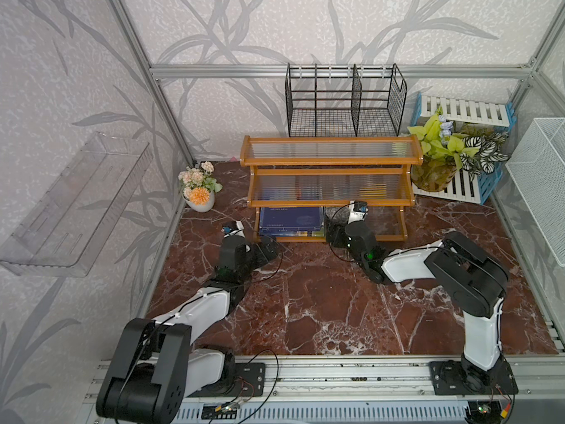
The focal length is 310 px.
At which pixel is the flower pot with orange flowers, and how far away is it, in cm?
(199, 189), 99.7 cm
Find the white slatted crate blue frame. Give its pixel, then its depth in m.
(464, 115), 0.987 m
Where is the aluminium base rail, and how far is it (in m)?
(561, 375), 0.771 m
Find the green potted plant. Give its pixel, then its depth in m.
(437, 168), 1.073 m
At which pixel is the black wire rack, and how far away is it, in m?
(322, 100), 1.071 m
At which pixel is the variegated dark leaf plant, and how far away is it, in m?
(488, 142), 0.913 m
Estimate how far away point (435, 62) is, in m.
0.967
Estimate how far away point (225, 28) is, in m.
0.884
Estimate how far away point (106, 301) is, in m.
0.803
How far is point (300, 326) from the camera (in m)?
0.837
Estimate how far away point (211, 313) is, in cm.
57.5
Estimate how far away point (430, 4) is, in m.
0.843
